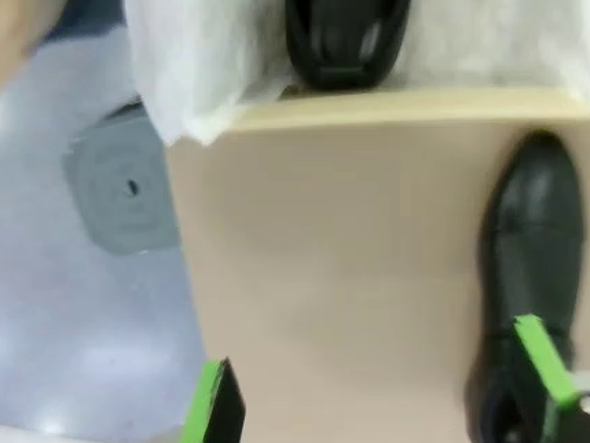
1. Identify the one closer to the camera: point <179, 172> or point <19, 231>.
(A) point <179, 172>
(B) point <19, 231>
A
2. Can you estimate how far point <570, 158> is from point <19, 231>?
(A) 326.3 cm
(B) 155.3 cm
B
3. What's the length of the vector from point <179, 172> to point <333, 306>?
(A) 10.6 cm
(B) 16.3 cm
(C) 38.7 cm
(D) 25.1 cm
B
4. how far point <488, 299> from point <173, 189>
(A) 25.4 cm
(B) 41.4 cm
A
5. Point <173, 189> or point <535, 286>, which one's closer?
(A) point <173, 189>
(B) point <535, 286>
B
6. Is point <333, 306> nearer the camera than point <488, 299> is?
(A) Yes
(B) No
B
